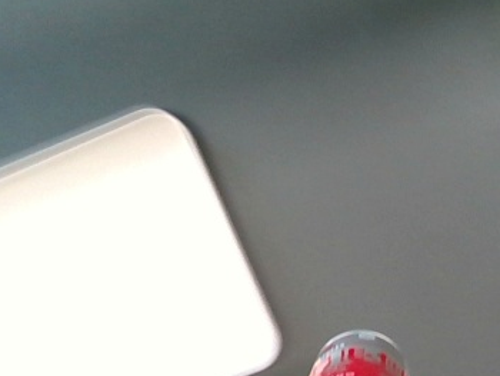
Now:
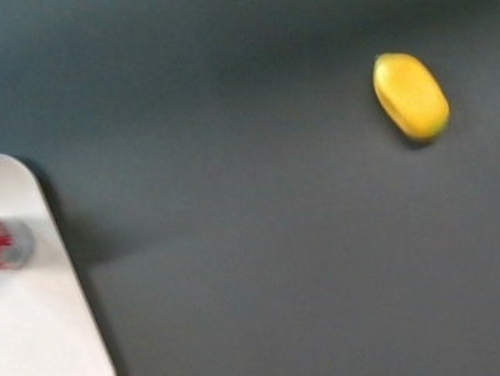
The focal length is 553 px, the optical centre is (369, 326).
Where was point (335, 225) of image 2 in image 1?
[496, 174]
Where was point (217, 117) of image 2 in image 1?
[372, 67]
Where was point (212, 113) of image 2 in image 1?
[366, 63]
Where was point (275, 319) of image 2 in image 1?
[436, 275]
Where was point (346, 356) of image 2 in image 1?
out of view
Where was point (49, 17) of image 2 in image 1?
out of view
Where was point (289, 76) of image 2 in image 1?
[446, 16]
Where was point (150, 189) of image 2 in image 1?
[305, 148]
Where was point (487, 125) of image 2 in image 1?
out of view
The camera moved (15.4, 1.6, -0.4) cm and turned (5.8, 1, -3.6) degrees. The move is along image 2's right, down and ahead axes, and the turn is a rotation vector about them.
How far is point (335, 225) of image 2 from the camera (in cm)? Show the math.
Match in image 1: (496, 174)
Lens distortion: small
With the camera's turn undone = (496, 174) rotated by (-5.8, -1, 3.6) degrees = (491, 241)
Parallax in x = 491 - 335 = 156 px
Pixels from centre = 491 - 369 = 122 px
Depth = (focal length × move right - pixels from centre × move ahead) / parallax = (553 × 15.4 - 122 × (-0.4)) / 156 = (8516.2 - (-48.8)) / 156 = 8565 / 156 = 54.9 cm
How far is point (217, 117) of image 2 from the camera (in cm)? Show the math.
Match in image 1: (372, 67)
Lens distortion: small
With the camera's turn undone = (372, 67) rotated by (-5.8, -1, 3.6) degrees = (376, 133)
Parallax in x = 376 - 217 = 159 px
Pixels from centre = 376 - 369 = 7 px
Depth = (focal length × move right - pixels from centre × move ahead) / parallax = (553 × 15.4 - 7 × (-0.4)) / 159 = (8516.2 - (-2.8)) / 159 = 8519 / 159 = 53.6 cm
